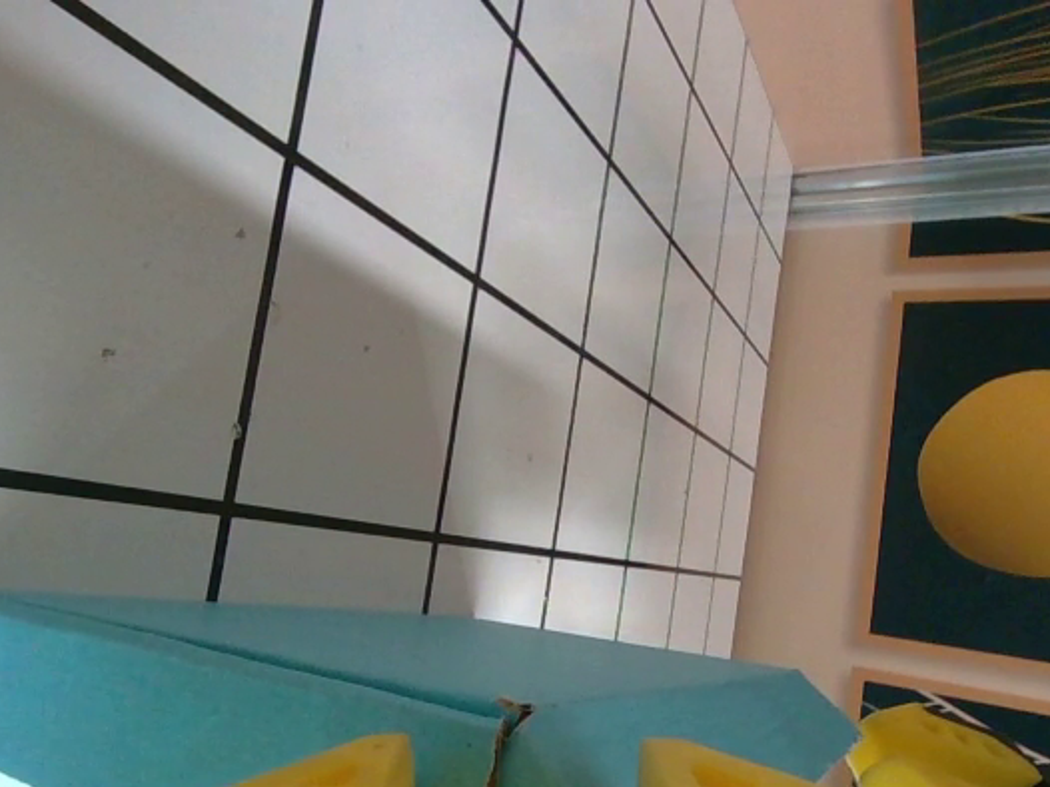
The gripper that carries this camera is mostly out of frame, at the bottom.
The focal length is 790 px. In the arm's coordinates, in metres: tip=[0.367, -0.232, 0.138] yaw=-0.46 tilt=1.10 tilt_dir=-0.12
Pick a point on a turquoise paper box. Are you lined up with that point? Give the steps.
Turquoise paper box: pixel (132, 708)
Spot straight below the gripper: (485, 762)
Error right in the picture ≈ -0.003 m
Error up in the picture ≈ -0.006 m, ignoring height (the point only appears above the landing spot because of the viewpoint)
Picture right, in the arm's axes = (cos(yaw), sin(yaw)) = (cos(-0.46), sin(-0.46)) = (0.896, -0.444)
Picture up, in the arm's axes = (-sin(yaw), cos(yaw)) = (0.444, 0.896)
Move = error right × picture right + error up × picture up = -0.003 × (0.896, -0.444) + (-0.006) × (0.444, 0.896) = (-0.005, -0.004) m
New position = tip + move = (0.367, -0.232) + (-0.005, -0.004) = (0.362, -0.236) m
Distance to move = √((-0.005)² + (-0.004)²) = 0.006 m
Lined up (within 0.02 m)? 0.006 < 0.02, so yes
